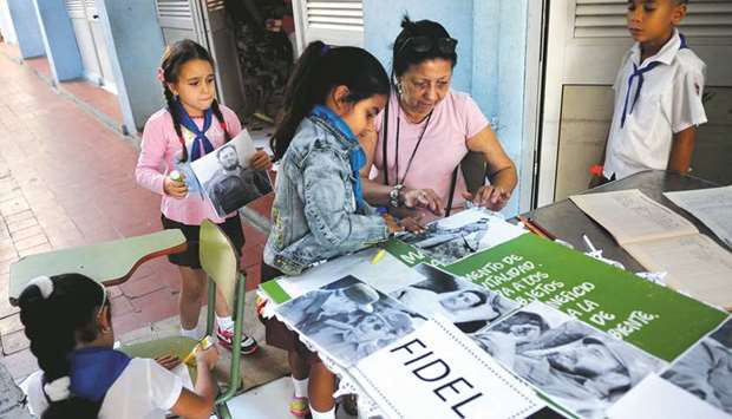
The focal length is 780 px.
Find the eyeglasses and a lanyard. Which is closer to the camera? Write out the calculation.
Eyeglasses: at (430, 45), depth: about 192.2 cm
Lanyard: at (413, 151), depth: about 211.4 cm
Depths: 192.2 < 211.4
Closer to the camera: eyeglasses
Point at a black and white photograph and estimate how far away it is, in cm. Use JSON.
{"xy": [348, 319], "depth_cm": 147.9}
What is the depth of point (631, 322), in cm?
142.5
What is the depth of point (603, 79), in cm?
244.5
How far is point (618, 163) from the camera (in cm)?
220.5
